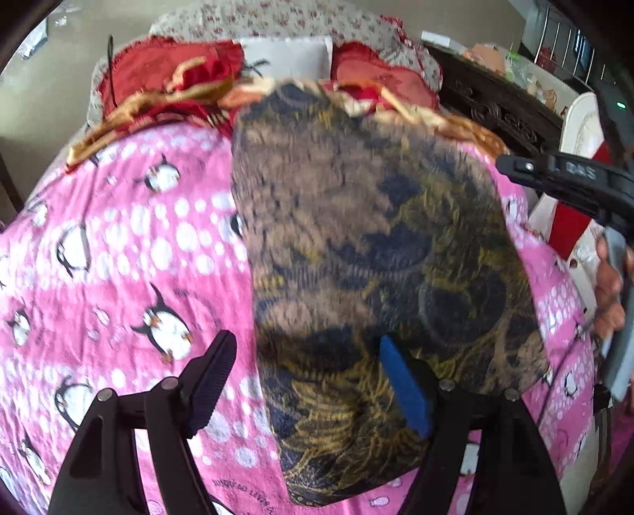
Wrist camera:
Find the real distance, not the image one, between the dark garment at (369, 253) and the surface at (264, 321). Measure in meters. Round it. 0.07
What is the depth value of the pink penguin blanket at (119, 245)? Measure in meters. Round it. 0.15
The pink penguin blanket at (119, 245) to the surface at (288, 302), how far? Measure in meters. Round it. 0.15
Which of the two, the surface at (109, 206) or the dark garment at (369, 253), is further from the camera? surface at (109, 206)
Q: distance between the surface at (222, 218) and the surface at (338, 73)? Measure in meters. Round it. 0.71
